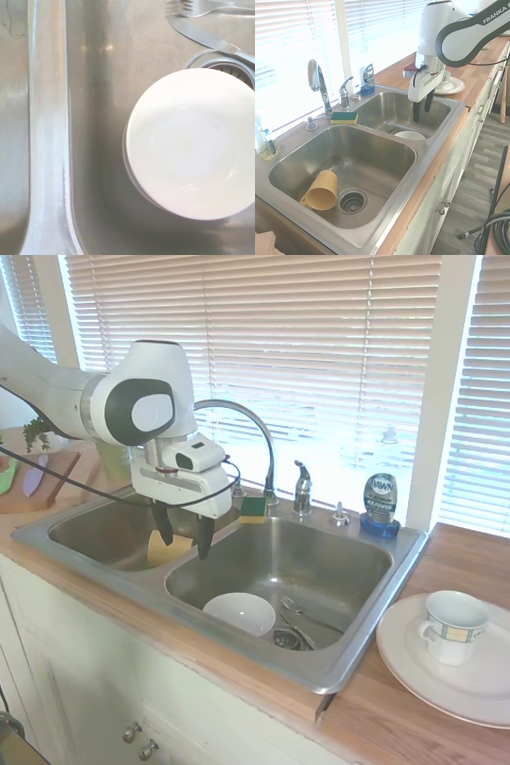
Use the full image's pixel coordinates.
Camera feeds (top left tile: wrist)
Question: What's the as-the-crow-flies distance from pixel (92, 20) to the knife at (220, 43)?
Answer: 17.7 cm

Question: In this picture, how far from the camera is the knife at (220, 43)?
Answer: 44.6 cm

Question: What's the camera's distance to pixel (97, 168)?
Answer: 40.5 cm

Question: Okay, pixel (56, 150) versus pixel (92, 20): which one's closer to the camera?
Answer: pixel (56, 150)

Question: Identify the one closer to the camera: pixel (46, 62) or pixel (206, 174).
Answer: pixel (46, 62)

